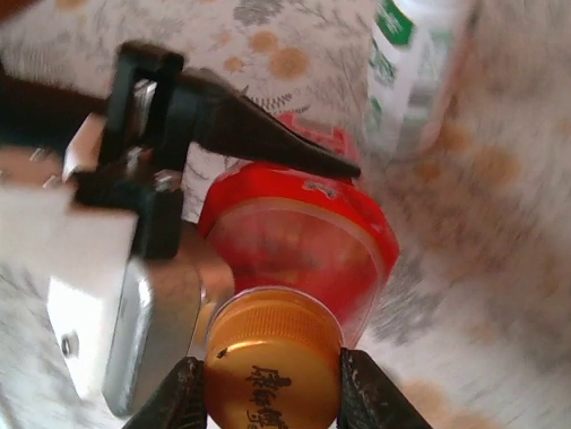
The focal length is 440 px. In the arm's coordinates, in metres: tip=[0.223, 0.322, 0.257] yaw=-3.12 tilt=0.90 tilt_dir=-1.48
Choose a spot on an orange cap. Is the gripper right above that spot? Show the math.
Orange cap: pixel (273, 369)
Spot straight below the gripper: (301, 411)
Gap right in the picture ≈ 0.002 m
Gap up in the picture ≈ 0.000 m
Picture right, in the arm's axes = (cos(yaw), sin(yaw)) = (cos(-3.12), sin(-3.12)) = (-1.000, -0.022)
Picture up, in the arm's axes = (-sin(yaw), cos(yaw)) = (0.022, -1.000)
Move = gap right · picture right + gap up · picture up = 0.002 · (-1.000, -0.022) + 0.000 · (0.022, -1.000) = (-0.002, 0.000) m
Target = tip + move = (0.223, 0.322) + (-0.002, 0.000) = (0.221, 0.322) m
Length of the move = √((-0.002)² + 0.000²) = 0.002 m
Lined up (within 0.02 m)? 0.002 < 0.02, so yes
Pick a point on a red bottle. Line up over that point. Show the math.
Red bottle: pixel (299, 237)
Spot straight below the gripper: (301, 411)
Gap right in the picture ≈ 0.008 m
Gap up in the picture ≈ 0.037 m
Picture right, in the arm's axes = (cos(yaw), sin(yaw)) = (cos(-3.12), sin(-3.12)) = (-1.000, -0.022)
Picture up, in the arm's axes = (-sin(yaw), cos(yaw)) = (0.022, -1.000)
Move = gap right · picture right + gap up · picture up = 0.008 · (-1.000, -0.022) + 0.037 · (0.022, -1.000) = (-0.007, -0.037) m
Target = tip + move = (0.223, 0.322) + (-0.007, -0.037) = (0.216, 0.285) m
Length of the move = √((-0.007)² + (-0.037)²) = 0.038 m
Already lined up (within 0.02 m)? 0.038 ≥ 0.02, so no
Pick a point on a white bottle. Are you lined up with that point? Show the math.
White bottle: pixel (417, 57)
Spot straight below the gripper: (301, 411)
Gap right in the picture ≈ 0.085 m
Gap up in the picture ≈ 0.196 m
Picture right, in the arm's axes = (cos(yaw), sin(yaw)) = (cos(-3.12), sin(-3.12)) = (-1.000, -0.022)
Picture up, in the arm's axes = (-sin(yaw), cos(yaw)) = (0.022, -1.000)
Move = gap right · picture right + gap up · picture up = 0.085 · (-1.000, -0.022) + 0.196 · (0.022, -1.000) = (-0.081, -0.198) m
Target = tip + move = (0.223, 0.322) + (-0.081, -0.198) = (0.142, 0.124) m
Length of the move = √((-0.081)² + (-0.198)²) = 0.214 m
Lined up (within 0.02 m)? 0.214 ≥ 0.02, so no
